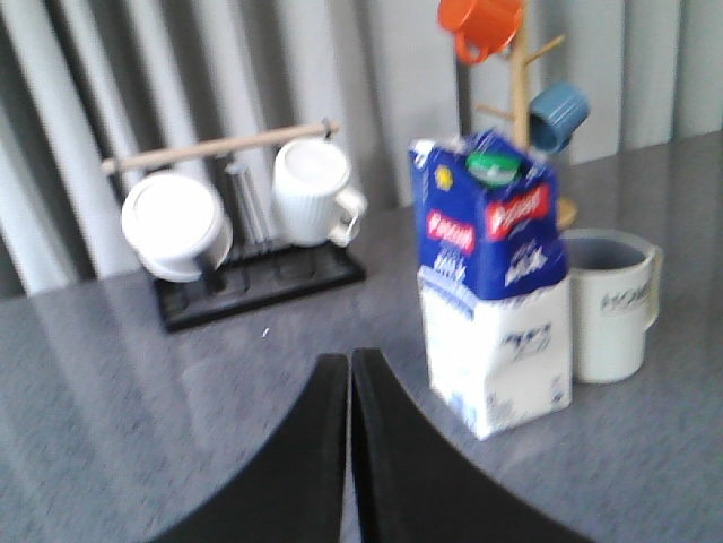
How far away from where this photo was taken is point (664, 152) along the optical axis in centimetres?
89.7

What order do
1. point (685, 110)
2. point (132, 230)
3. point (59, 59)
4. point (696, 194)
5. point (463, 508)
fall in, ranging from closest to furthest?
point (463, 508) → point (132, 230) → point (59, 59) → point (696, 194) → point (685, 110)

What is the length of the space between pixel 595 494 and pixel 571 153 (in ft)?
2.41

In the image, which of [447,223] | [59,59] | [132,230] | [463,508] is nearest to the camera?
[463,508]

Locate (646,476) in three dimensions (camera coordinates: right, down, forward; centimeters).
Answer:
(16.7, 13.5, 32.7)

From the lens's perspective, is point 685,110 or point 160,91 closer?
point 160,91

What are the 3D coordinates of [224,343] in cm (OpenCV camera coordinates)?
(-12.7, 8.9, 51.2)

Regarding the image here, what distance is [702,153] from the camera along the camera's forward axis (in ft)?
2.86

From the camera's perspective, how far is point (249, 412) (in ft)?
1.38

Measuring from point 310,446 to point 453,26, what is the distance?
1.974ft

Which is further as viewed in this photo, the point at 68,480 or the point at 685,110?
the point at 685,110

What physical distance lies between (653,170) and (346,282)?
523 mm

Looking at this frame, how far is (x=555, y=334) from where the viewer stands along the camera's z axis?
1.155 ft

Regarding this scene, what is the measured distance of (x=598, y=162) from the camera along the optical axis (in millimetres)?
898

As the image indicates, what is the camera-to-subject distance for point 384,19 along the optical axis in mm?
751

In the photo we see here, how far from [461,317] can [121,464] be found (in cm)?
25.5

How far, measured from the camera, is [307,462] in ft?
0.24

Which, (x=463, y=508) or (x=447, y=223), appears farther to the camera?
(x=447, y=223)

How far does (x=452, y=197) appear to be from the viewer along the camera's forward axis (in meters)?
0.32

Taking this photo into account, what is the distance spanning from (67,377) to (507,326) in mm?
388

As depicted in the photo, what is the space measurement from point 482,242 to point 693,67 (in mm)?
935

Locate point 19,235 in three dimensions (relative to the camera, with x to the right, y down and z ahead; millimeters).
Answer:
(-402, -13, 656)

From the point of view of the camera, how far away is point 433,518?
6.2cm
